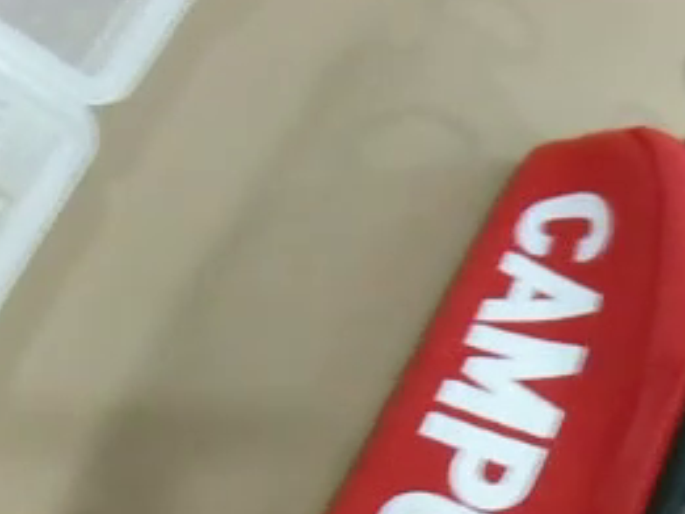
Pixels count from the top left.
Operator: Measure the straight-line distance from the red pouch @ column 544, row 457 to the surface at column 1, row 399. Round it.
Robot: 15 centimetres
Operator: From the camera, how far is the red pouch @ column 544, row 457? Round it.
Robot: 25 centimetres
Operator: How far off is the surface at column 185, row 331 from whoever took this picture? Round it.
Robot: 28 centimetres
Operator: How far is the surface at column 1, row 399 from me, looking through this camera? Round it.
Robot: 25 centimetres
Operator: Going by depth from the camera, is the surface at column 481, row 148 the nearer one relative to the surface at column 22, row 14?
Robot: no
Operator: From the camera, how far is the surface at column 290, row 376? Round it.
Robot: 29 centimetres
